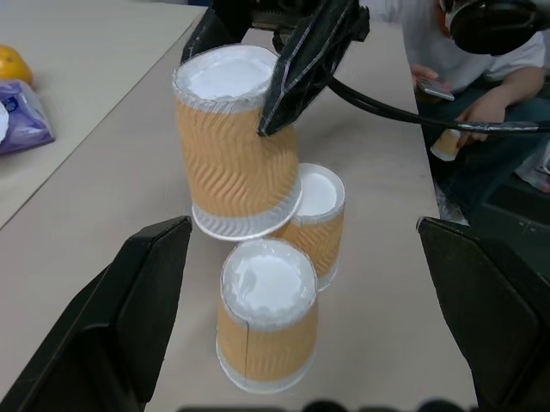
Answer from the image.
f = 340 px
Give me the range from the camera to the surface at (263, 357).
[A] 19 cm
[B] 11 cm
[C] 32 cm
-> A
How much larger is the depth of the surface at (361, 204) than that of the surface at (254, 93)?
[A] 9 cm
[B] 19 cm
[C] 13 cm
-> B
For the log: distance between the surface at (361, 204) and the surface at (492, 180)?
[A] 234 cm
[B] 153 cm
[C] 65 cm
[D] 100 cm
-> D
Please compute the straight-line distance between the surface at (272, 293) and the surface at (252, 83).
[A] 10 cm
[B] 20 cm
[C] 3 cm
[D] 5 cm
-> A
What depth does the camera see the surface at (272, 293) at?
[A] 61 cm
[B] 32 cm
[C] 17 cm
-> C
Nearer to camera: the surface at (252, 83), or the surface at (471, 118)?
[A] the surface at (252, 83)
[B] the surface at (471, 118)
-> A
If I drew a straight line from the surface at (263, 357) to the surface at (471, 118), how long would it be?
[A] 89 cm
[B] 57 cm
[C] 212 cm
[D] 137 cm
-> A
